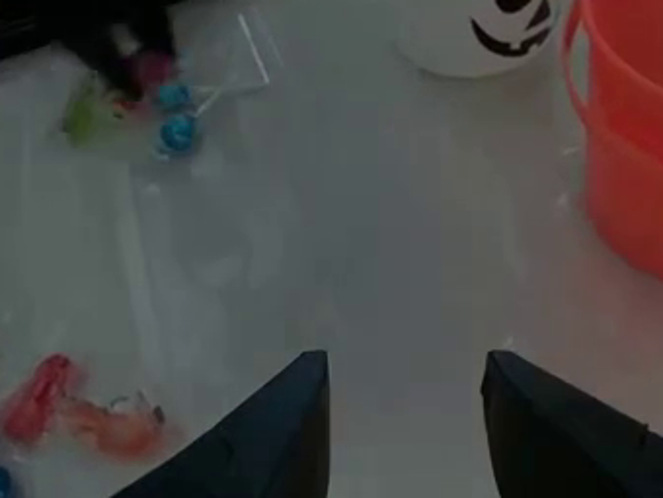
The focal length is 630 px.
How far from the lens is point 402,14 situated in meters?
0.401

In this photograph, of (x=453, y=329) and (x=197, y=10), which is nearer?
(x=453, y=329)

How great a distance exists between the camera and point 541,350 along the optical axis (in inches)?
11.78

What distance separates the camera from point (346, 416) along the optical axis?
296 mm

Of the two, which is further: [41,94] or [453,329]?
[41,94]

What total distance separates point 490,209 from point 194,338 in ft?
0.577

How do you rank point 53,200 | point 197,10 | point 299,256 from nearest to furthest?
point 299,256, point 53,200, point 197,10

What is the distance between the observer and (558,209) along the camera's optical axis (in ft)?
1.135

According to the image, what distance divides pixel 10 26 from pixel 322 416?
0.539 meters

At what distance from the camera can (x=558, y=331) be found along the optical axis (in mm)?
304

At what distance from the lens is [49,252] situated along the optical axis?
1.270ft

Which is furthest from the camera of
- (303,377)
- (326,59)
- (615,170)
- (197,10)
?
(197,10)

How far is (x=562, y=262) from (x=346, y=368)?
125mm

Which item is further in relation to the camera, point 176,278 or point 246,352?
point 176,278

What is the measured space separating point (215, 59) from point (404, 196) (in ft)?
0.656

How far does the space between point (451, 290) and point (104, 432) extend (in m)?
0.186

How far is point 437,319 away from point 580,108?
11.9 centimetres

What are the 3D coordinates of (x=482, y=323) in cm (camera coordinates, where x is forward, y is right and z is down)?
(31.3, 7.5, 3.7)

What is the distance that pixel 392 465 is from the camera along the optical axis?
278mm

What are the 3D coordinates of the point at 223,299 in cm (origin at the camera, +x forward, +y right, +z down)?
(34.6, -5.8, 2.8)

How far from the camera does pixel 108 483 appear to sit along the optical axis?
29.5 cm

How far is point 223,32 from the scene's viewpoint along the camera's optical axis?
497mm

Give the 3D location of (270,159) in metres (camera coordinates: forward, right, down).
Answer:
(0.405, -0.038, -0.056)
